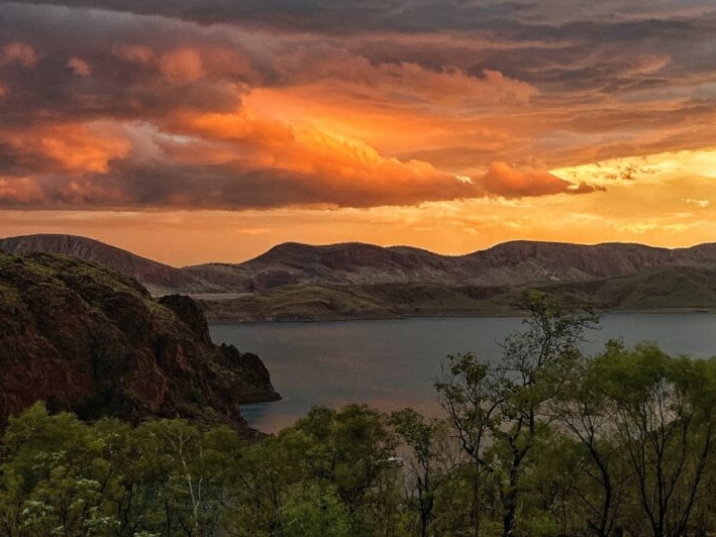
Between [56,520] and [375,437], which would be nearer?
[56,520]

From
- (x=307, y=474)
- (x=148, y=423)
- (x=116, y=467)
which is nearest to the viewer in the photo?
(x=307, y=474)

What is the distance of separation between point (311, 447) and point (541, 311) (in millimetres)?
14802

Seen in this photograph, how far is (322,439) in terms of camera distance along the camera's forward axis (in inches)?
1606

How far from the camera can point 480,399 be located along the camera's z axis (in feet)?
101

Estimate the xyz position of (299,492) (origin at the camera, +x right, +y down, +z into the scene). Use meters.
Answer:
(-2.17, 8.31, 26.66)

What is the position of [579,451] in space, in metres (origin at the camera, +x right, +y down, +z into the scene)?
(12.22, 10.14, 39.39)

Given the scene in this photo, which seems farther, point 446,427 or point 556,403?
point 446,427

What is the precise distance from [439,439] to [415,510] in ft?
15.8

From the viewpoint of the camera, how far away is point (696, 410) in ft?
103

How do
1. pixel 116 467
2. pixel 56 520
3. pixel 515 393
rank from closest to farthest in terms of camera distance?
pixel 56 520, pixel 515 393, pixel 116 467

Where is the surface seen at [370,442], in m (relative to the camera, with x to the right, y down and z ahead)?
(0.67, 9.51, 39.13)

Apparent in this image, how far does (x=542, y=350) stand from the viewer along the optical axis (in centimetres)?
3253

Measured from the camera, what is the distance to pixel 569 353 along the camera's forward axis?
105 feet

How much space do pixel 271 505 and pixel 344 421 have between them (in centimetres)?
622

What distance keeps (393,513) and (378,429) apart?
655 cm

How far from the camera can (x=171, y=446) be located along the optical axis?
190 feet

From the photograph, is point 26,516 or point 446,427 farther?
point 446,427

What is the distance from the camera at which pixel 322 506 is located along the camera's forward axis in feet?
81.3

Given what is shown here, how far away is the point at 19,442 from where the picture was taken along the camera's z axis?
190 feet

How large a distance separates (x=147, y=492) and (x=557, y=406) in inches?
1378

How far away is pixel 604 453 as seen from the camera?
4250cm

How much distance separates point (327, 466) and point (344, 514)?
528 inches
